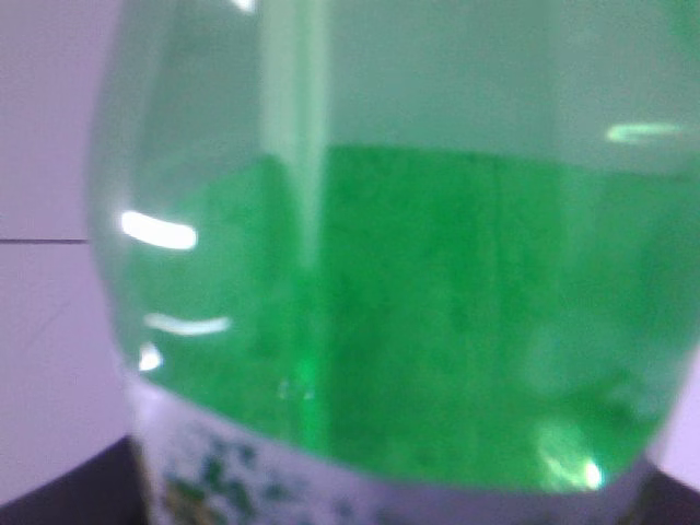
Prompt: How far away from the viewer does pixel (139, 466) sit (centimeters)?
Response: I'd estimate 7cm.

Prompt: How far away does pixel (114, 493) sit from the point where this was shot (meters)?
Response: Around 0.07m.

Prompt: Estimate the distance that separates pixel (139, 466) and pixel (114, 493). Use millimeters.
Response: Looks like 7mm.

